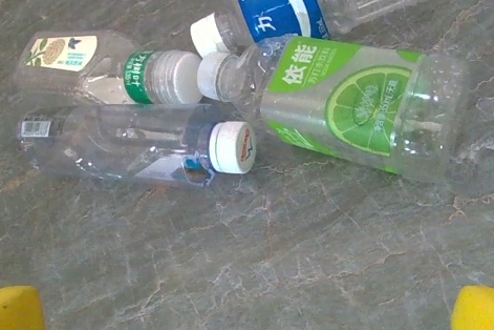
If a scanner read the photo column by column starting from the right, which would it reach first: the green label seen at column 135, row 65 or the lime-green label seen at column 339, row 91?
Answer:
the lime-green label
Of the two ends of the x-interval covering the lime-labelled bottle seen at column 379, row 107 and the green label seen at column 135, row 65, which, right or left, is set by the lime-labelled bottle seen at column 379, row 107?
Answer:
right
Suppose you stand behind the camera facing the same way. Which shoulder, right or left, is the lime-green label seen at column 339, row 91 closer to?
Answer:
right
